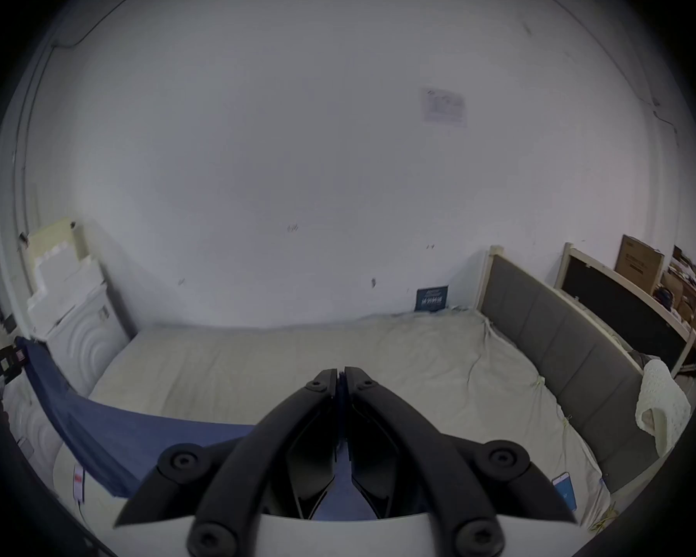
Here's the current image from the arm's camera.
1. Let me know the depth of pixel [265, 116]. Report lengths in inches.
Pixel [265, 116] sits about 26.7 inches away.
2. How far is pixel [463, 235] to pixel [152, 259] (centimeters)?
Around 159.9 centimeters, point to point.
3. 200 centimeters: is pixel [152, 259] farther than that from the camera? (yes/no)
no
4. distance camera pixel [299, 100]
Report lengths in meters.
It's about 0.662 meters away.
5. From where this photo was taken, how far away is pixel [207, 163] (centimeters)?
It's 72.6 centimeters away.
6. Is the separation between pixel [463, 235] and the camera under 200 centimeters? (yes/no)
yes
